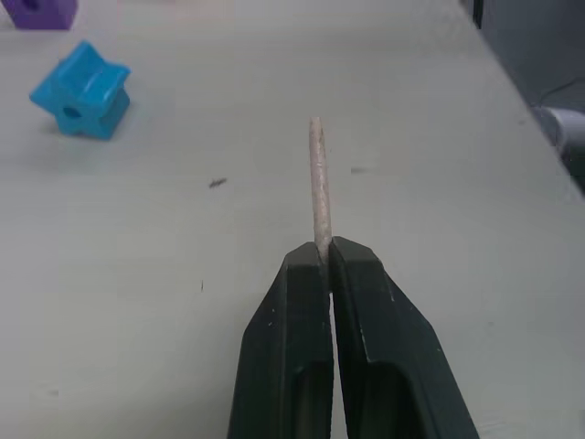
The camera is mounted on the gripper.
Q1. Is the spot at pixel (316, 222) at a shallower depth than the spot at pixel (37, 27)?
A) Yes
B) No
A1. A

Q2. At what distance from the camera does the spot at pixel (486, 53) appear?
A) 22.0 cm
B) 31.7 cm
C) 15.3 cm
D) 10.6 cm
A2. A

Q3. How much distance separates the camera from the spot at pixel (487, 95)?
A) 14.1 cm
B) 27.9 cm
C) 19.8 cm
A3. C

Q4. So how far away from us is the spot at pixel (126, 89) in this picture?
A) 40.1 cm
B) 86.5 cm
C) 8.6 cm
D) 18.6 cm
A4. D

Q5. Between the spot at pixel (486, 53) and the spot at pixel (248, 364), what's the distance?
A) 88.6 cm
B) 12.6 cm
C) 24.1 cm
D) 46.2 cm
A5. C

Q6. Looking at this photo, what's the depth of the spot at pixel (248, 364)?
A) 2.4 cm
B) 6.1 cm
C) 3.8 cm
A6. B

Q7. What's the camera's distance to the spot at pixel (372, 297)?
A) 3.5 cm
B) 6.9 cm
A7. B

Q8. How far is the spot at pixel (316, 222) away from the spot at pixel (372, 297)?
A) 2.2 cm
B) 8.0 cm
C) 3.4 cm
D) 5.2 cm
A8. C

